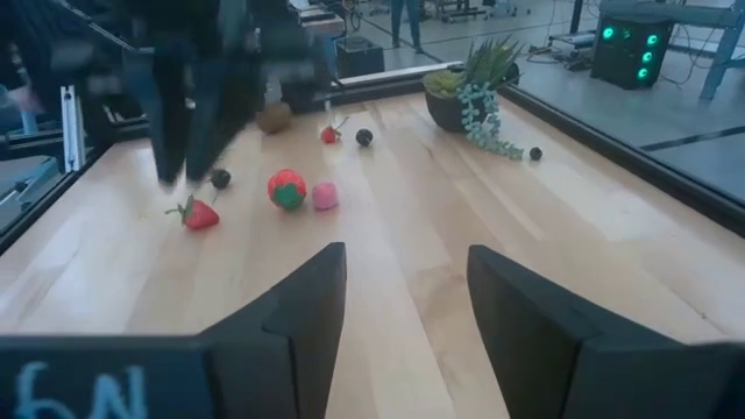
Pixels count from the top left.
Q: After a 180-degree roll of the camera about its lens axis, is the red strawberry at 200,217 pictured to the left or right of the dark berry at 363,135?
A: Right.
Q: Suppose the dark berry and the red strawberry at 200,217 swapped spots. In the image, which side of the red strawberry at 200,217 would the dark berry then be on: left or right?
A: Left.
